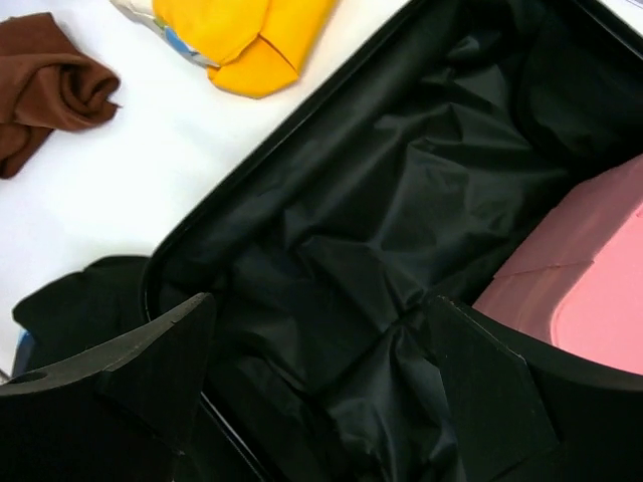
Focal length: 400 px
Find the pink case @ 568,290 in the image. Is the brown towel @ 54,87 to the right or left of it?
left
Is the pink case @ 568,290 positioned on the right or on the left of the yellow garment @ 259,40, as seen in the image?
right
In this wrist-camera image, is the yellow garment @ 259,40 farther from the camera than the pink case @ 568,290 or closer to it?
farther
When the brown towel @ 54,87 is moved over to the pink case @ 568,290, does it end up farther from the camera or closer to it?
closer
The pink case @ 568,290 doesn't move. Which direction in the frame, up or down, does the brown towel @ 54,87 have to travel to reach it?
down
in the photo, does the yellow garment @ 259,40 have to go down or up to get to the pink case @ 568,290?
down
